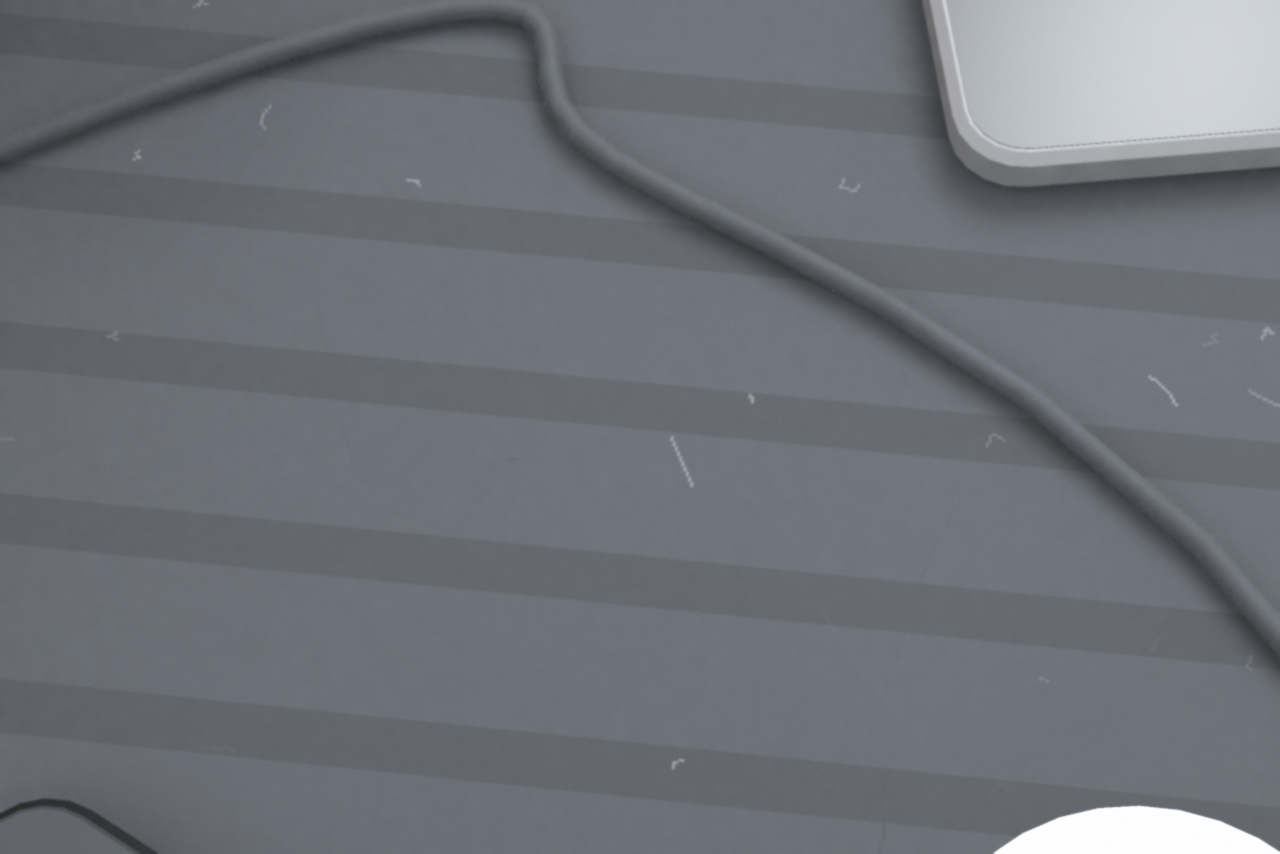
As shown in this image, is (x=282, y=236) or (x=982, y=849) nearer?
(x=982, y=849)

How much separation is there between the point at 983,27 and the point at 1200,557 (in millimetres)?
87

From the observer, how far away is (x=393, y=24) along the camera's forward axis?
376 mm

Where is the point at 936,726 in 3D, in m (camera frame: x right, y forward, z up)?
(0.038, 0.326, -0.038)

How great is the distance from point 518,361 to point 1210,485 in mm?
96

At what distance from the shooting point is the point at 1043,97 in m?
0.36

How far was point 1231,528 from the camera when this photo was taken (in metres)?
0.34

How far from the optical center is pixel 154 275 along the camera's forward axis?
35.8cm

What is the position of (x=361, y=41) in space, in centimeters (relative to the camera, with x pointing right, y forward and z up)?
(-4.2, 37.8, 5.7)

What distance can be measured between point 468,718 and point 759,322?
7.1 cm

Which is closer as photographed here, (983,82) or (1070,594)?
(1070,594)

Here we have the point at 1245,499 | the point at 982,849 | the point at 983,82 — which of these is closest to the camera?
the point at 982,849

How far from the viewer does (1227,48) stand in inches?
14.52

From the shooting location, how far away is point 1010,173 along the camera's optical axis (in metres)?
0.36

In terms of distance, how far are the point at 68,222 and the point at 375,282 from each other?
45 millimetres

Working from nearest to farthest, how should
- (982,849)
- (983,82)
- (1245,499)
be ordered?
(982,849), (1245,499), (983,82)

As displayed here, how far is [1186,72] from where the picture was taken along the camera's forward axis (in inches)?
14.44

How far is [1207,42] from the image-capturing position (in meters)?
0.37

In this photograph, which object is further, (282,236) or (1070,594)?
(282,236)

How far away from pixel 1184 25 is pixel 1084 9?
0.01 meters

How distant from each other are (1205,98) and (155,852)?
180 millimetres

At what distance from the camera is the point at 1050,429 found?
1.132 feet

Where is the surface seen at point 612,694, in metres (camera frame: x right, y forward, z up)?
(-0.004, 0.328, -0.035)
